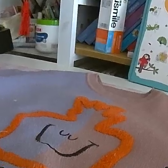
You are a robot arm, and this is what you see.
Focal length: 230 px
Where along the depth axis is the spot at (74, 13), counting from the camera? It's about 56.5 cm away.
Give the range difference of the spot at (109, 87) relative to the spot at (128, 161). About 20.7 cm further away.
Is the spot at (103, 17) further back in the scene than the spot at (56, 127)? yes
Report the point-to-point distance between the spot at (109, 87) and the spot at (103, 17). About 20.7 cm apart.
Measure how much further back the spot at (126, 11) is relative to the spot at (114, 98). About 18.9 cm further away.
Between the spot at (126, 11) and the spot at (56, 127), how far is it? It comes to 39.3 cm.
